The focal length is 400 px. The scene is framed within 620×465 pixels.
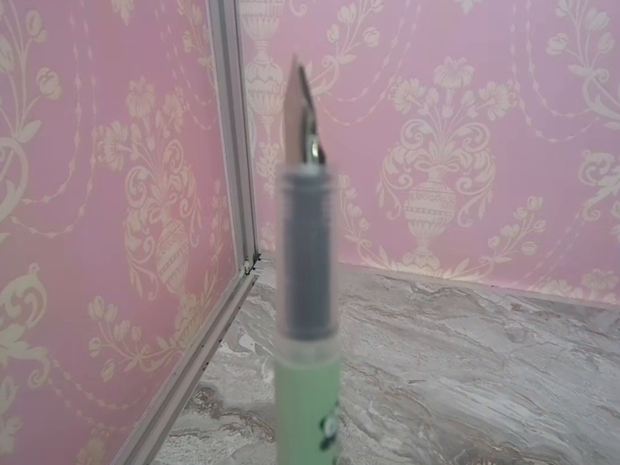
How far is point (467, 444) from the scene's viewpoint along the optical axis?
44.0 cm

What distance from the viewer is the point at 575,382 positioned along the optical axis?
1.679ft

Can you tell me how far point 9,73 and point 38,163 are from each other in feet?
0.213

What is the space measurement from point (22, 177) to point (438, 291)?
0.572m

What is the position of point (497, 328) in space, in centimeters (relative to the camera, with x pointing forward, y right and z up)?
(59.4, 27.8, -13.4)

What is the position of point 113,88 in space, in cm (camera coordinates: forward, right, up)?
(41.8, -19.7, 13.4)

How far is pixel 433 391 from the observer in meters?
0.500

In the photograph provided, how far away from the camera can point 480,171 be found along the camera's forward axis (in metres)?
0.624

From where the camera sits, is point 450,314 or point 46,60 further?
point 450,314

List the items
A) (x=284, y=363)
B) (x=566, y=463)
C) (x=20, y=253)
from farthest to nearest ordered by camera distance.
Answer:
(x=566, y=463) > (x=20, y=253) > (x=284, y=363)

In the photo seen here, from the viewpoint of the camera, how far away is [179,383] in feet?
1.742

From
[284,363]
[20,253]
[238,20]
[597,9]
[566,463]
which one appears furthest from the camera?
[238,20]

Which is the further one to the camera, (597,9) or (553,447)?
(597,9)

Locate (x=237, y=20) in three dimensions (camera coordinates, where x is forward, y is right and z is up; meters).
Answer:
(0.616, -0.106, 0.287)

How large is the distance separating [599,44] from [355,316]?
45.5 centimetres

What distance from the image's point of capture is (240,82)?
2.126 ft

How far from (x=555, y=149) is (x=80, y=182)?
59.9cm

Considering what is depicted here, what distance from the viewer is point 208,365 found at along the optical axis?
0.534 metres

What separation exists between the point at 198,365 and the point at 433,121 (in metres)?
0.469

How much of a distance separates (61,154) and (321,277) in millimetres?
380

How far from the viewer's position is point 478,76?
0.569m

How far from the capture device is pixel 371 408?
48.0cm

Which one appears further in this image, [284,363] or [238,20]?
[238,20]
